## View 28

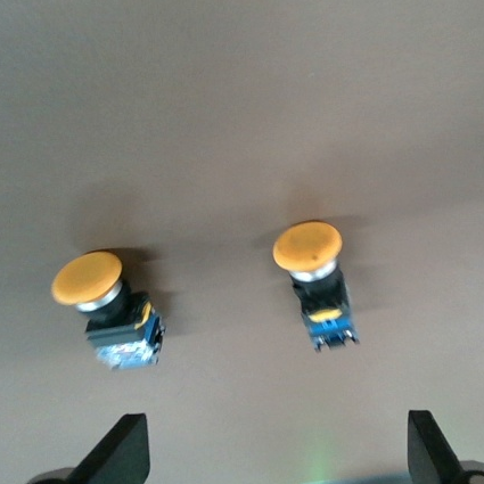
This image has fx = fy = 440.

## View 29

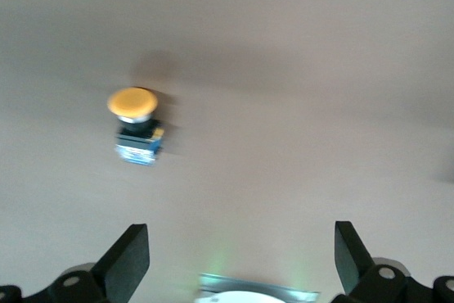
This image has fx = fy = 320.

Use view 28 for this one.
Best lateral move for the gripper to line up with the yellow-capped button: left.
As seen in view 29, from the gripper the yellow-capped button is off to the left.
